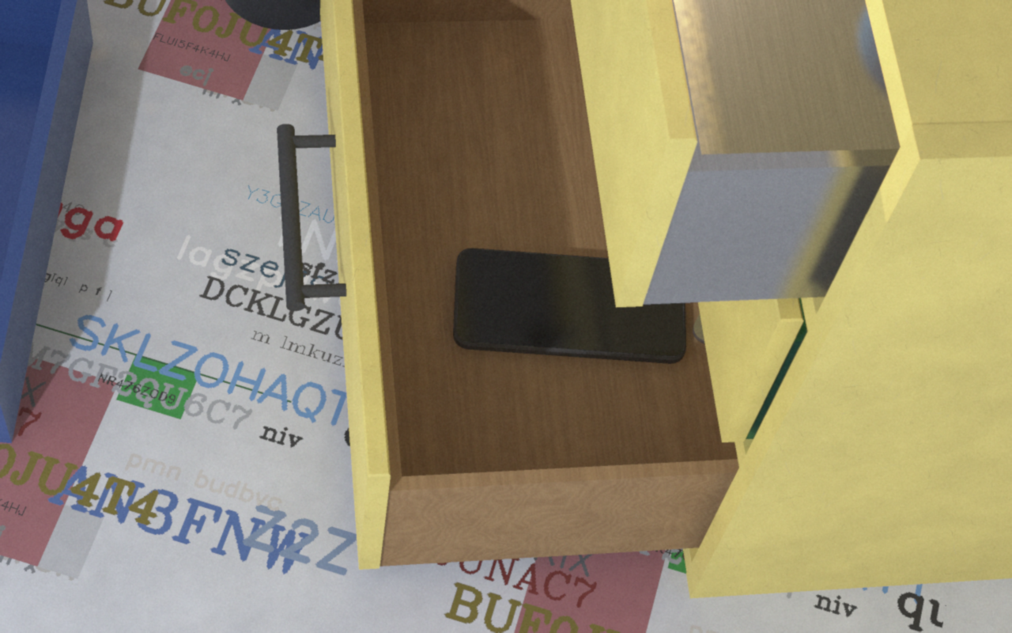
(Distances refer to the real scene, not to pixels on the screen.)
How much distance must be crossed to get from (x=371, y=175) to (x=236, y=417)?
177 mm

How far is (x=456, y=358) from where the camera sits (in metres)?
1.180

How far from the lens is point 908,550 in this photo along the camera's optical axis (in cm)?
110.4

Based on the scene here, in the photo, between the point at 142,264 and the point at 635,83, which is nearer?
the point at 635,83

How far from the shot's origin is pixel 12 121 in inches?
49.18

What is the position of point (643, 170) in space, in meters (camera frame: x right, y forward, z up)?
(0.057, 0.787, 0.060)

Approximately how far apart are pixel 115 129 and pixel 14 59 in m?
0.087

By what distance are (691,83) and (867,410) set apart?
18.0cm

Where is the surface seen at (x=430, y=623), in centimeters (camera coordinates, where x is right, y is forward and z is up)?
(-4.4, 111.5, -17.9)

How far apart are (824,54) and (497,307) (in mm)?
325

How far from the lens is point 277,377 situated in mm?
1182

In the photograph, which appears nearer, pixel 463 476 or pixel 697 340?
pixel 463 476

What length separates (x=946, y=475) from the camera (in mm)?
1010

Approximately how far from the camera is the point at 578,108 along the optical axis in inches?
50.44

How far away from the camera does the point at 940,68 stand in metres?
0.750

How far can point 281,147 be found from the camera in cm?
115.9

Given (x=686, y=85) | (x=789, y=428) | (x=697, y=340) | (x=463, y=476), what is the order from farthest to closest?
(x=697, y=340) > (x=463, y=476) > (x=789, y=428) > (x=686, y=85)

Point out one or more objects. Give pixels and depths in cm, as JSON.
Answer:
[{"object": "phone", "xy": [557, 309], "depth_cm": 119.4}]
